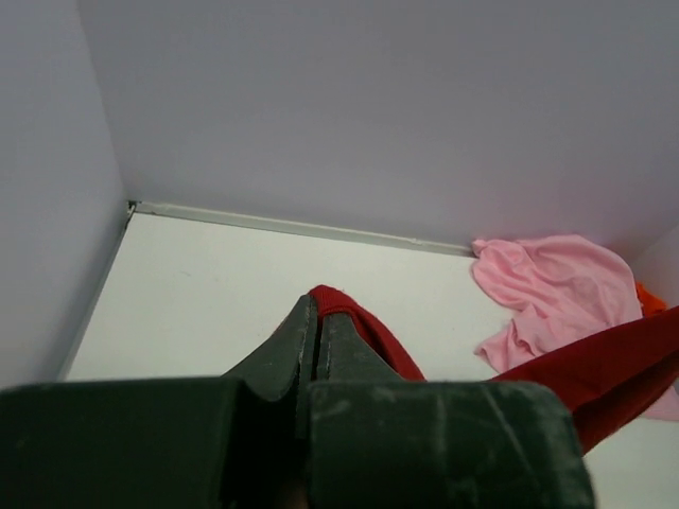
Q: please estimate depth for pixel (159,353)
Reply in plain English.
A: Pixel (159,353) is at a depth of 653 mm.
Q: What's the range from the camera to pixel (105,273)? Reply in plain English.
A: From the lens, pixel (105,273) is about 727 mm away.
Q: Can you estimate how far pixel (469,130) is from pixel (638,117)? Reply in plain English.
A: Going straight from pixel (638,117) to pixel (469,130) covers 286 mm.
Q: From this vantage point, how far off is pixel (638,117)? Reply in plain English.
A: Seen from the camera, pixel (638,117) lies at a depth of 705 mm.
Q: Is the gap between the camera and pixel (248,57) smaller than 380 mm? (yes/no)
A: no
